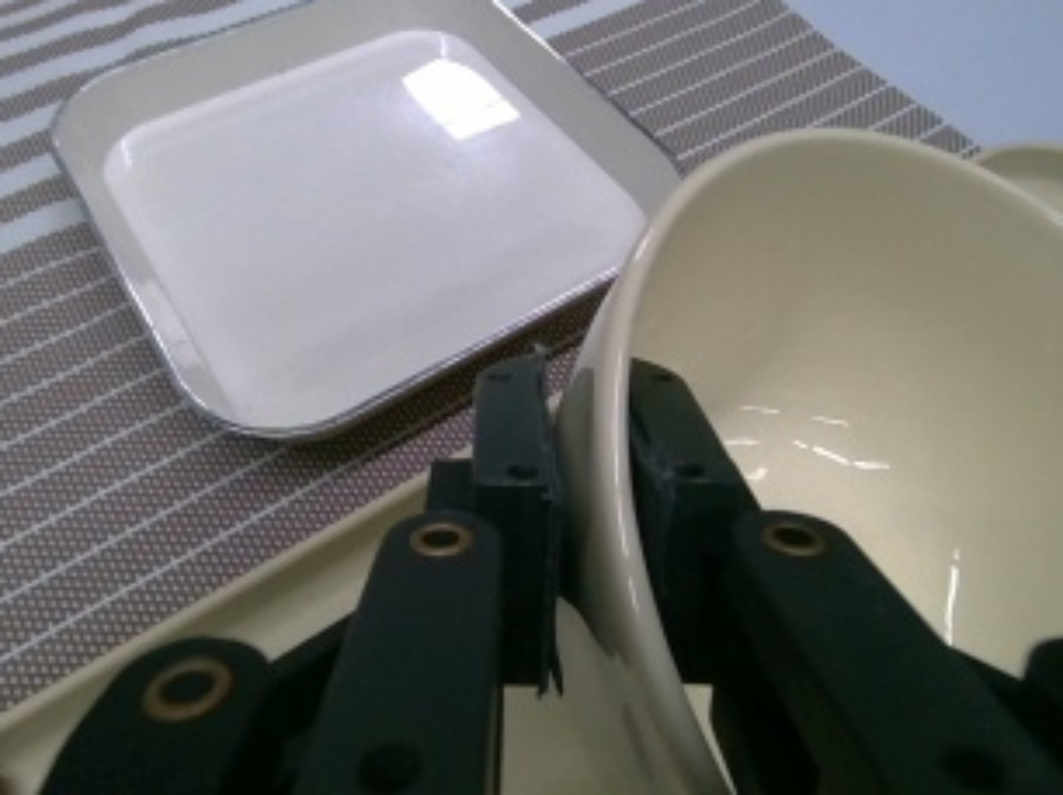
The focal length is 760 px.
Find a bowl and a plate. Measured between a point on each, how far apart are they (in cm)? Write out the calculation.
Bowl: at (908, 484), depth: about 14.4 cm
Plate: at (359, 206), depth: about 23.0 cm
Difference across the image: about 14.1 cm
Depth difference = 23.0 - 14.4 = 8.6 cm
Total distance = sqrt(difference across the image^2 + depth difference^2) = sqrt(14.1^2 + 8.6^2) = 16.5 cm
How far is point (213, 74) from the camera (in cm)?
24.9
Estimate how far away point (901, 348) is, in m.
0.13
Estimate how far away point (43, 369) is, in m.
0.20
